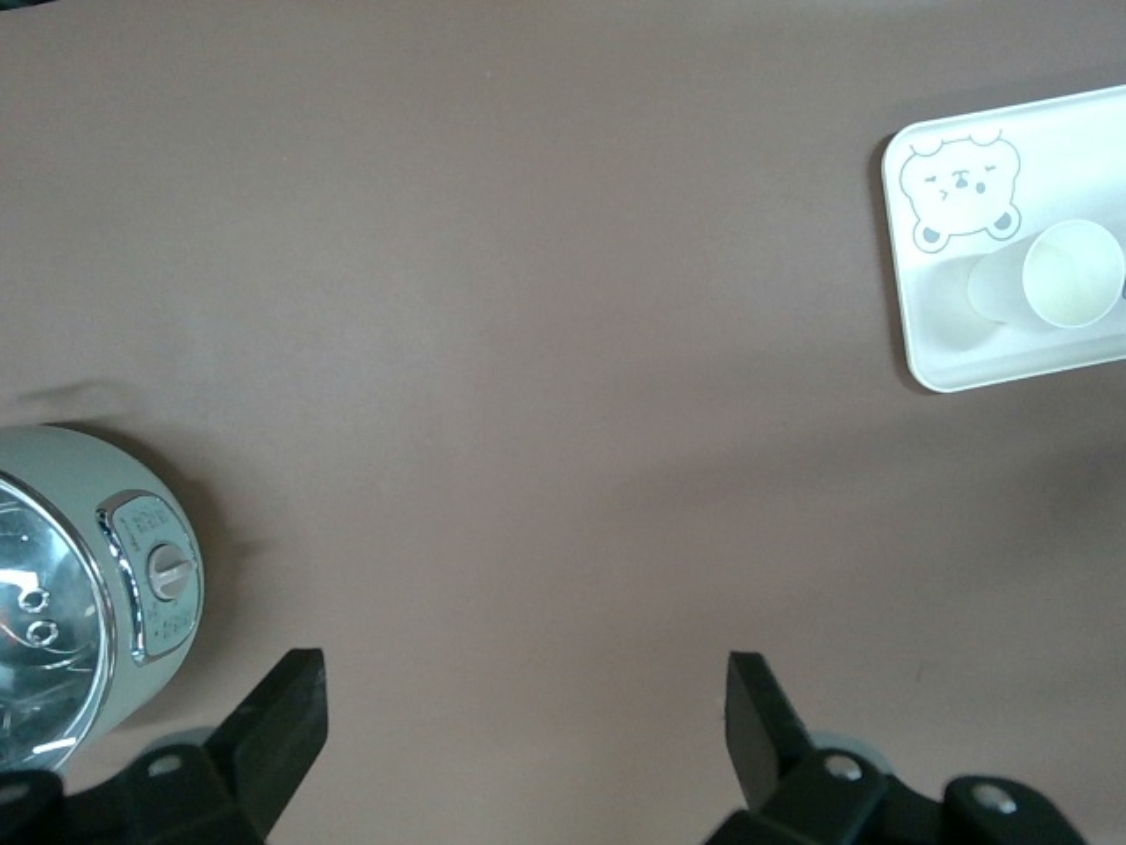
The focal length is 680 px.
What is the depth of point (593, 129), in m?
0.548
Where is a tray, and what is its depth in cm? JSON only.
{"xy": [975, 183], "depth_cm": 56.1}
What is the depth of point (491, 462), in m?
0.570
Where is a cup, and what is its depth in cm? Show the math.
Position in the image: (1061, 277)
Edges: (1046, 229), (1046, 324)
Size in pixels = 324 - 229 = 95 px
True size: about 7.1 cm
Depth = focal length * true size / size in pixels = 680 * 7.1 / 95 = 50.8 cm
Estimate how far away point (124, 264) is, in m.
0.544
